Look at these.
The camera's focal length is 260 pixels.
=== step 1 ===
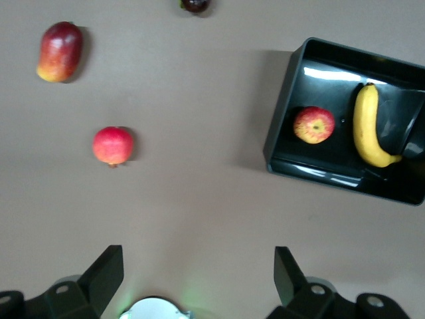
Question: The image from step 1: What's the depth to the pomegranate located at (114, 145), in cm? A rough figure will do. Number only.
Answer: 51

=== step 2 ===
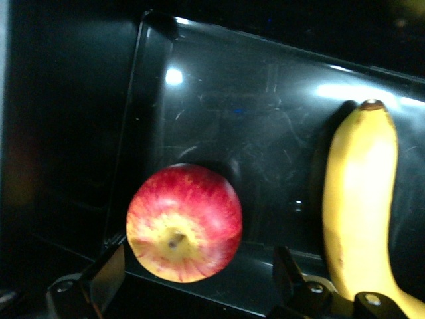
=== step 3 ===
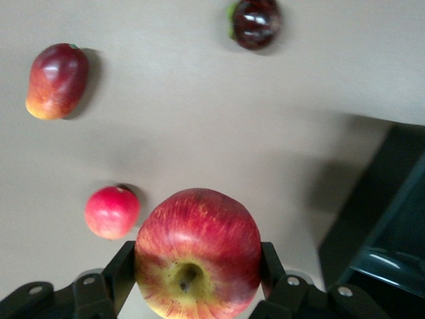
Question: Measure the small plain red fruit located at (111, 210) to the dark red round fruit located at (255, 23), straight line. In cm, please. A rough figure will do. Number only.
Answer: 30

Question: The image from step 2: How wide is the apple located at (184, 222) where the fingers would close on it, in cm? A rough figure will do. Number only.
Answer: 7

